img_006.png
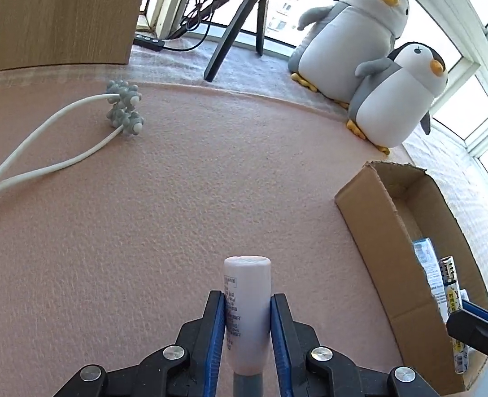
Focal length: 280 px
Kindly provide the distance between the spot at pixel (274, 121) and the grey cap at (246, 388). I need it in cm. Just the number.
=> 31.7
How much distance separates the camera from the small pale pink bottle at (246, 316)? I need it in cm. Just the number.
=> 10.3
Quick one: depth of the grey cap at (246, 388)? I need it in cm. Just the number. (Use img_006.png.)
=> 9.4
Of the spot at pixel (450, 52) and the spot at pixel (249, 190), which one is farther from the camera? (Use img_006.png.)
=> spot at pixel (450, 52)
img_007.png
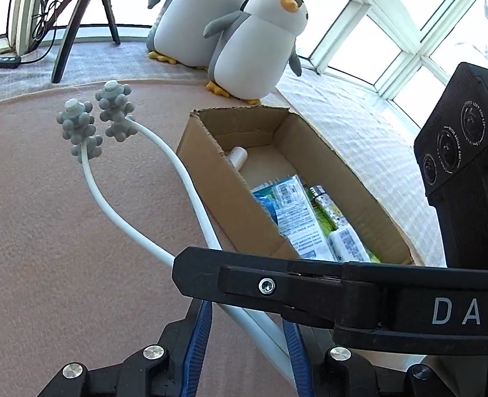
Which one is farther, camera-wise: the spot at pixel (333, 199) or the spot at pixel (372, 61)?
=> spot at pixel (372, 61)
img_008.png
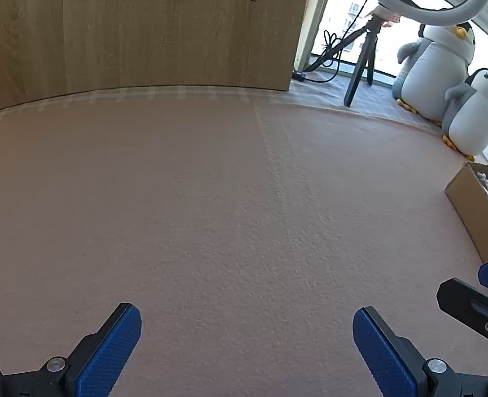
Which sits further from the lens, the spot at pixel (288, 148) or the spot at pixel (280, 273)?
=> spot at pixel (288, 148)
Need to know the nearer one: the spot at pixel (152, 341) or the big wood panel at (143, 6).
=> spot at pixel (152, 341)
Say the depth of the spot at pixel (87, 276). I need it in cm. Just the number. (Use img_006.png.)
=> 15.7
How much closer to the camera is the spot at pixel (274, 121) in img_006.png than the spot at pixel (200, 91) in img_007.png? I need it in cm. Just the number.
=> 7.3
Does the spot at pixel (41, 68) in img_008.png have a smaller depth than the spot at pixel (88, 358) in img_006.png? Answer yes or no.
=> No.
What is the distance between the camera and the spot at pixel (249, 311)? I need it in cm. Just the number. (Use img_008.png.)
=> 20.4
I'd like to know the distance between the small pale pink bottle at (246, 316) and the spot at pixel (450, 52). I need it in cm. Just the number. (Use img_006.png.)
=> 100.4
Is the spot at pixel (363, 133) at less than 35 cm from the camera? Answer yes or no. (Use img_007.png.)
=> No.
